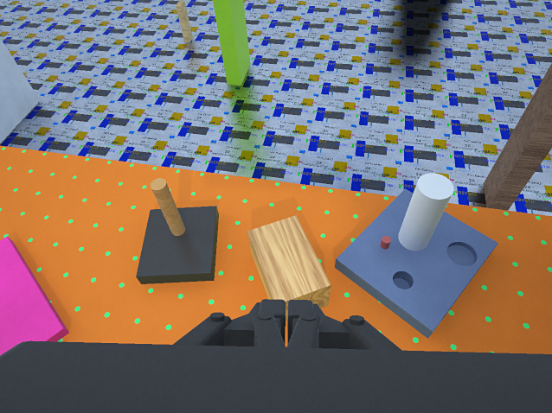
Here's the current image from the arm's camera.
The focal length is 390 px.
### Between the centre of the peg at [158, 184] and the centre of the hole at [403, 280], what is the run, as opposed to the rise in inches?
7.6

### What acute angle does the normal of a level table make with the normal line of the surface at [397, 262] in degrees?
0

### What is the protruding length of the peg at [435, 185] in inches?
2.7

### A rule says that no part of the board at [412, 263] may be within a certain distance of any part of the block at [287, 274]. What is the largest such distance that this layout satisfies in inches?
0.8

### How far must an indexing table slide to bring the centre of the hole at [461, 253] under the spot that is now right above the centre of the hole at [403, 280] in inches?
2.2

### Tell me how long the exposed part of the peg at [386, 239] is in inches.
0.4

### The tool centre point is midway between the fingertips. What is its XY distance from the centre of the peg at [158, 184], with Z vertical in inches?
6.7

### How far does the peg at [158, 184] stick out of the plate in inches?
2.4

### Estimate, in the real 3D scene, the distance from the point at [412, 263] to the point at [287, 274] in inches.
4.1

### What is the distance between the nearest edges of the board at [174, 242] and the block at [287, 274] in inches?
1.2

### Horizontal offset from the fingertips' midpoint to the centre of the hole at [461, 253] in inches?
7.0

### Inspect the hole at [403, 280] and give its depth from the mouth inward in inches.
0.5

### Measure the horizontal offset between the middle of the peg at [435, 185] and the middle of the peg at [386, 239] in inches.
1.0

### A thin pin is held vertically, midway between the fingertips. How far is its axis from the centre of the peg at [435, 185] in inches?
6.4

